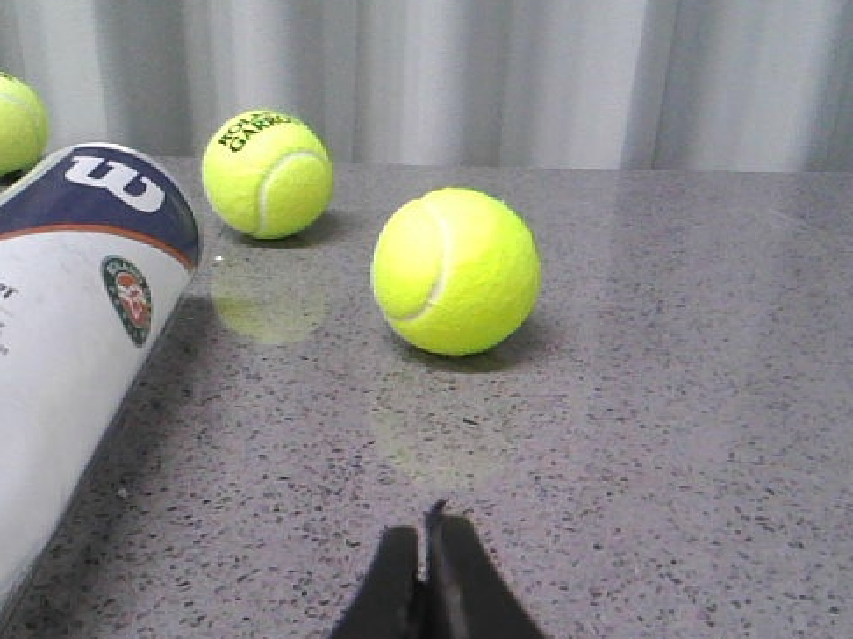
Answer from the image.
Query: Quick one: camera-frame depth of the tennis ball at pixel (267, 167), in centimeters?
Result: 43.5
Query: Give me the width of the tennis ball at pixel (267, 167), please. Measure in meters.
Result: 0.065
